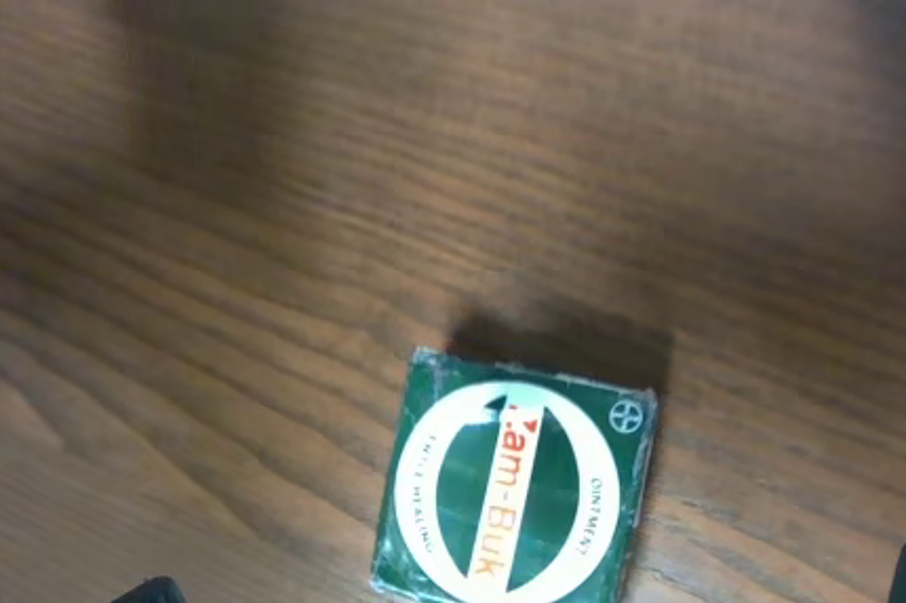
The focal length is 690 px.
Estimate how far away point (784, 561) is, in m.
0.18
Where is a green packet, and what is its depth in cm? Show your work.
Position in the image: (521, 450)
Edges: (388, 475), (634, 522)
Apparent size = sqrt((634 - 388)**2 + (522 - 475)**2) = 250 px
True size ~ 6.2 cm
Distance = focal length * true size / apparent size = 690 * 6.2 / 250 = 17.1 cm
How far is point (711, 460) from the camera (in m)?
0.18
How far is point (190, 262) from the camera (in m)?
0.22
